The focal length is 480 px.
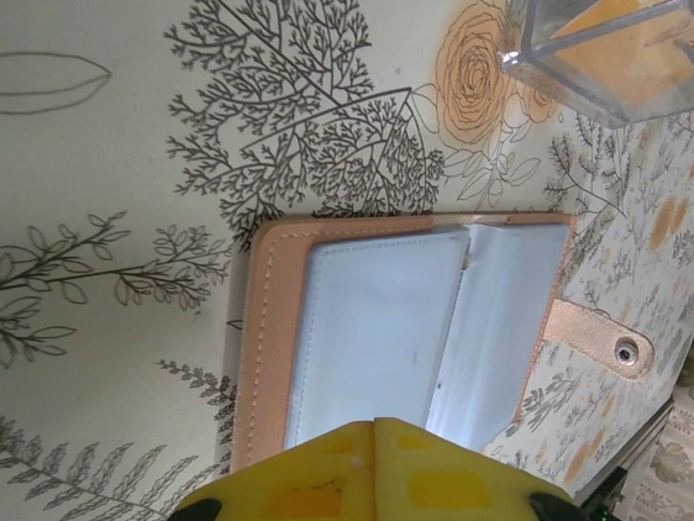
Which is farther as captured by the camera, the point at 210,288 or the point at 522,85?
the point at 522,85

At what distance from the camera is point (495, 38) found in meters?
0.139

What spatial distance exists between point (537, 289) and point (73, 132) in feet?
0.565

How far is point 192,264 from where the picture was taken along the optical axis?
9.8cm

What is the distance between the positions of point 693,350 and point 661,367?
0.651ft

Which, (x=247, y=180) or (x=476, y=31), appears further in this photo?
(x=476, y=31)

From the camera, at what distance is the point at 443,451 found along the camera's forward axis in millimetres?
75

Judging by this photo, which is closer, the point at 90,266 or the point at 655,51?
the point at 90,266

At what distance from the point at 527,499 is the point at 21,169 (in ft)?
0.284

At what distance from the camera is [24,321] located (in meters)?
0.081

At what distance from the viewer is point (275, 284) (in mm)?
107

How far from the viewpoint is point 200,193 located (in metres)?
0.094

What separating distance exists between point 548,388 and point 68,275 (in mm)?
261

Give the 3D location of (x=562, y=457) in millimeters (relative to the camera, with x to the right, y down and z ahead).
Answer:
(159, 146, 345)

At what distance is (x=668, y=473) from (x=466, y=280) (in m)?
0.751

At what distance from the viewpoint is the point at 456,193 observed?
150mm

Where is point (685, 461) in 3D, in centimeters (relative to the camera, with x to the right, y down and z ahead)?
(49.1, 29.1, 66.6)

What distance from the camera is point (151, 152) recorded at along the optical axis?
8.6cm

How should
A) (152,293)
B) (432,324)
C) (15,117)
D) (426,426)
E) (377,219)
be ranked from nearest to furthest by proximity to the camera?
(15,117), (152,293), (377,219), (432,324), (426,426)

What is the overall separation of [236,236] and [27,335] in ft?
0.134

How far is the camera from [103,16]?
7.5cm

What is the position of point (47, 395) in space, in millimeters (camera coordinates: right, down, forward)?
(-54, 24, 87)

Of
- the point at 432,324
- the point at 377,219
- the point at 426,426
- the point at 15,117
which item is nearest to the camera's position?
the point at 15,117
